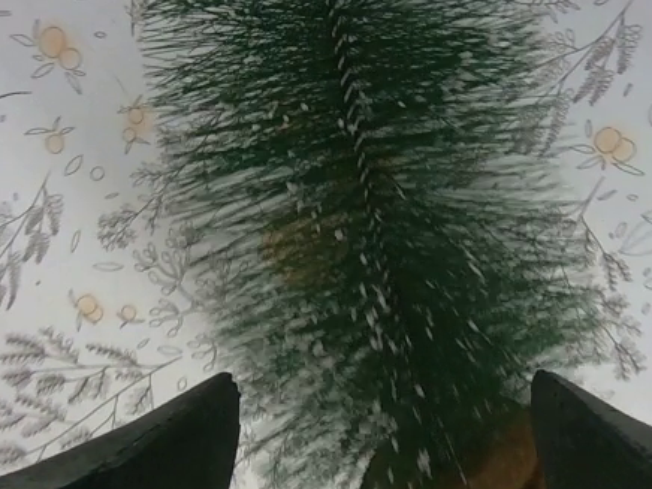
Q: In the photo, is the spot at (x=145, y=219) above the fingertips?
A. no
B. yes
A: B
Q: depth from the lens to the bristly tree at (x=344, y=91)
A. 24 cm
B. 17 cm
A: A
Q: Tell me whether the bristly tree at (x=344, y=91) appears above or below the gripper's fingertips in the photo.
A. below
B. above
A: B
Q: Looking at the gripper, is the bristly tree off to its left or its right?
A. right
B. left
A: B
